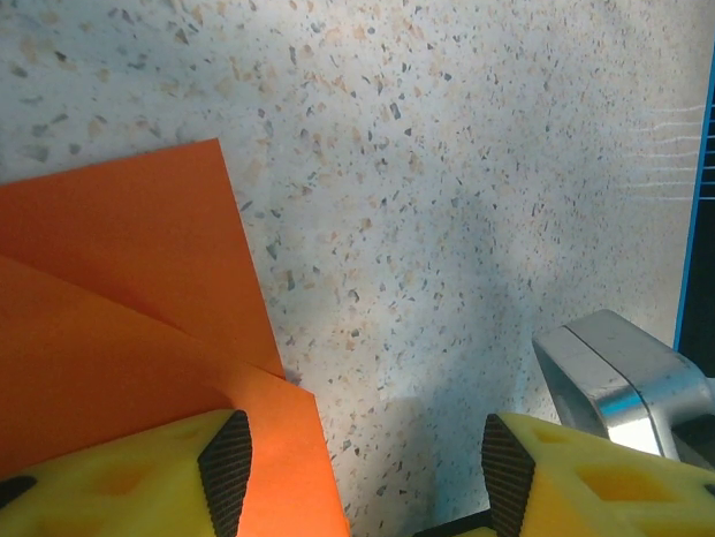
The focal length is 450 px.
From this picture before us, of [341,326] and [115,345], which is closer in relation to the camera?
[115,345]

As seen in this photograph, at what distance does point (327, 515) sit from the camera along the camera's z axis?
0.12 m

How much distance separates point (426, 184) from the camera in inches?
5.42

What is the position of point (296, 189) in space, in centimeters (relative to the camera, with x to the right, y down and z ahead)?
(-1.4, -1.8, 10.3)

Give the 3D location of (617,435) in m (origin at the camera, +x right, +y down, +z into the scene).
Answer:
(0.055, 0.035, 0.093)

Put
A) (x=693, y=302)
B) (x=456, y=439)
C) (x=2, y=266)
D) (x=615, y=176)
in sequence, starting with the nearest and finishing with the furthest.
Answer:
1. (x=2, y=266)
2. (x=456, y=439)
3. (x=615, y=176)
4. (x=693, y=302)

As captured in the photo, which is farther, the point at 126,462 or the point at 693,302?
the point at 693,302

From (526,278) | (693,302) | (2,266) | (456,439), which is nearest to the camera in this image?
(2,266)

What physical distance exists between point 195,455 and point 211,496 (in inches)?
0.43

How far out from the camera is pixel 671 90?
1.151 ft

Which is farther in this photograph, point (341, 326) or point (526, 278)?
point (526, 278)

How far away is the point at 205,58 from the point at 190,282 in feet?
0.14

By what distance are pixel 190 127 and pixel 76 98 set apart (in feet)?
0.06

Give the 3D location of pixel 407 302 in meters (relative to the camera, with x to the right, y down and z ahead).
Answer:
(0.015, 0.010, 0.137)

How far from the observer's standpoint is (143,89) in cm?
7.7

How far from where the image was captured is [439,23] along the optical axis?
0.436 feet

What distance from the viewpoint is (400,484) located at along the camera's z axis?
0.479 ft

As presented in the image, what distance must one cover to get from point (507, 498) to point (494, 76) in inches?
5.37

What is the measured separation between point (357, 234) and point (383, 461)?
7.2cm

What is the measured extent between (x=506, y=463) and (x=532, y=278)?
13.3 cm

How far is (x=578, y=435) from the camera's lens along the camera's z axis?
0.252 ft

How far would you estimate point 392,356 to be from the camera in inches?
5.32

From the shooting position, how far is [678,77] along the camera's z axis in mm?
365
